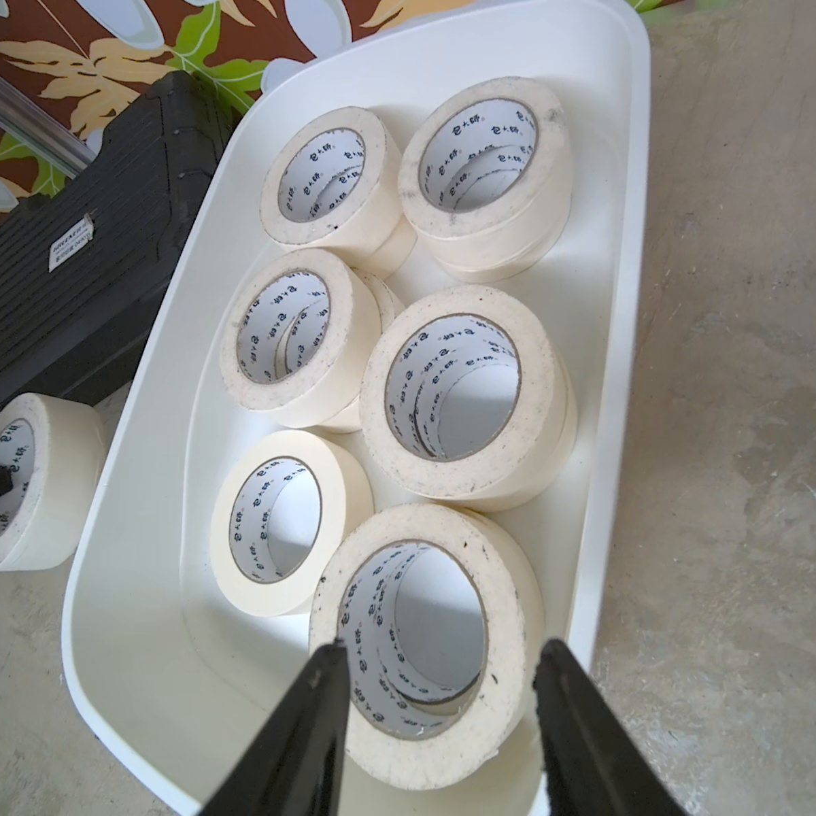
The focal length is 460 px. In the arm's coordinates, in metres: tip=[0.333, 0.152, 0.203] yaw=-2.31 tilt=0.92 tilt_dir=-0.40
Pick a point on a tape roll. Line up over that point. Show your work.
Tape roll: pixel (487, 157)
Where the gripper would land: (572, 631)
Offset right in the image ≈ -0.030 m
Offset up in the image ≈ 0.315 m
Image right, in the arm's axes = (cos(yaw), sin(yaw)) = (cos(-2.31), sin(-2.31)) = (-0.674, -0.739)
Image up, in the arm's axes = (-sin(yaw), cos(yaw)) = (0.739, -0.674)
Move = offset right × image right + offset up × image up = -0.030 × (-0.674, -0.739) + 0.315 × (0.739, -0.674) = (0.253, -0.190) m
New position = tip + move = (0.333, 0.152) + (0.253, -0.190) = (0.586, -0.038) m
Distance to move = √(0.253² + (-0.190)²) = 0.316 m
Lined up to begin with (within 0.02 m)? 0.316 ≥ 0.02, so no
